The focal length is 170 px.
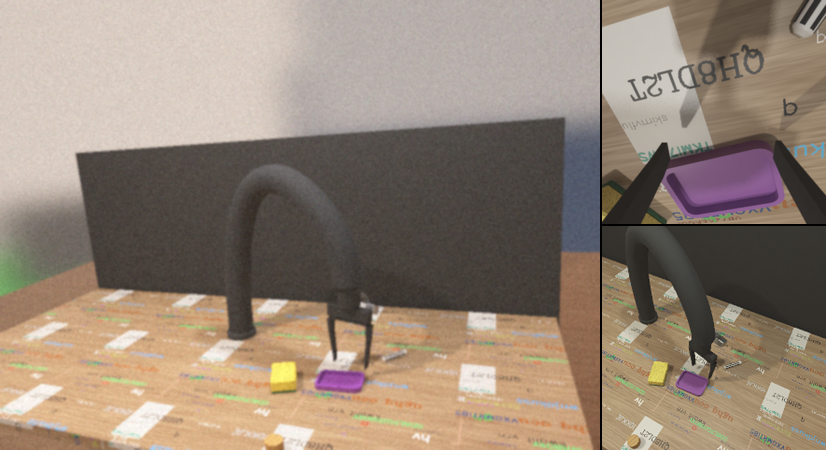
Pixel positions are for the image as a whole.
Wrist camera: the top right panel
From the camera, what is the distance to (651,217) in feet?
0.656

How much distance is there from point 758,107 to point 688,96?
0.058 metres

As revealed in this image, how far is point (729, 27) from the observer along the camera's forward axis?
111mm

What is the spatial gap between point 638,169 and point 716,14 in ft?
0.537

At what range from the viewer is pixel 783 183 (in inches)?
6.81

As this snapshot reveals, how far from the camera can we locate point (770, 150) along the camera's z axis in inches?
5.54

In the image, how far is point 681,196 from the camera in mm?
181

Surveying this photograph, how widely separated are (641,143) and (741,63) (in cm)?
11.8

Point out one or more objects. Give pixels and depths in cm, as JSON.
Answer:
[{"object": "tray", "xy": [725, 180], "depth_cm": 17.2}, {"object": "sponge", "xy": [603, 204], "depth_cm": 16.7}]

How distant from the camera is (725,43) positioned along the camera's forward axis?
11.5 cm

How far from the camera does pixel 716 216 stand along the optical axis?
20.6 cm

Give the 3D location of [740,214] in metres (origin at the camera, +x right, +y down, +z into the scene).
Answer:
(0.033, 0.124, 0.201)

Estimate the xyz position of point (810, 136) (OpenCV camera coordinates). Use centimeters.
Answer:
(8.6, 2.2, 14.5)

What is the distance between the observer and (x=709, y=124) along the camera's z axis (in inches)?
5.76
